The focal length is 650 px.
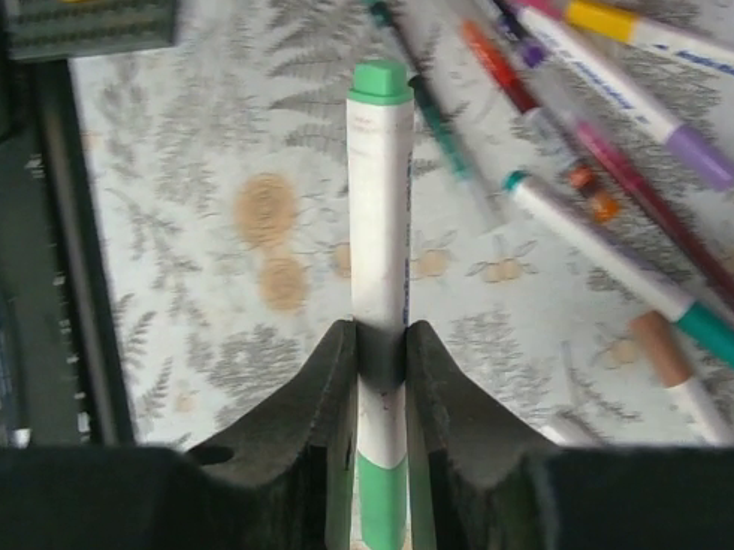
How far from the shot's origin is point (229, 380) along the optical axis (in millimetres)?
352

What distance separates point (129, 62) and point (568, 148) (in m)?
0.269

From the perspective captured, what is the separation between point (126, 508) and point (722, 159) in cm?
27.4

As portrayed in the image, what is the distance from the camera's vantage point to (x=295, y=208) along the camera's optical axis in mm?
340

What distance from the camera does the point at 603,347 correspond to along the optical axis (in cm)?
27.5

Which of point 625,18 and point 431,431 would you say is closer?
point 431,431

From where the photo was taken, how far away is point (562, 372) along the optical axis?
0.925ft

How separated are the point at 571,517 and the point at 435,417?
0.058 metres

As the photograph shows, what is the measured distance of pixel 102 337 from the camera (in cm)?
39.2

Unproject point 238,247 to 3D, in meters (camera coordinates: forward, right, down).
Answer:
(0.353, -0.069, -0.015)

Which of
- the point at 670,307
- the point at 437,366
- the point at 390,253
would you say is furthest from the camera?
the point at 670,307

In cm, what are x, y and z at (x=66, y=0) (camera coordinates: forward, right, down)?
(39.4, -18.4, -16.8)

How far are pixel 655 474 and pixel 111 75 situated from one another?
42.4cm

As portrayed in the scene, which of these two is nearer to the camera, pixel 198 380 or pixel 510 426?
pixel 510 426

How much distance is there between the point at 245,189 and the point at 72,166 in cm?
13.3

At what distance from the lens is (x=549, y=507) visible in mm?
33

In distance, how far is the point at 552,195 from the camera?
0.284m

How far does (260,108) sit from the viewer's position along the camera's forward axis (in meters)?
0.352

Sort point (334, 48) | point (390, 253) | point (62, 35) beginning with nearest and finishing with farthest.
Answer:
point (390, 253), point (334, 48), point (62, 35)

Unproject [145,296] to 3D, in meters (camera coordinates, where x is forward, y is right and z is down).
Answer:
(0.378, -0.128, 0.012)

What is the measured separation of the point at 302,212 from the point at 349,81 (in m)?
0.072

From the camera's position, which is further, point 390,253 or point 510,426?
point 390,253

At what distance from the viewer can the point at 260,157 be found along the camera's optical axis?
13.79 inches
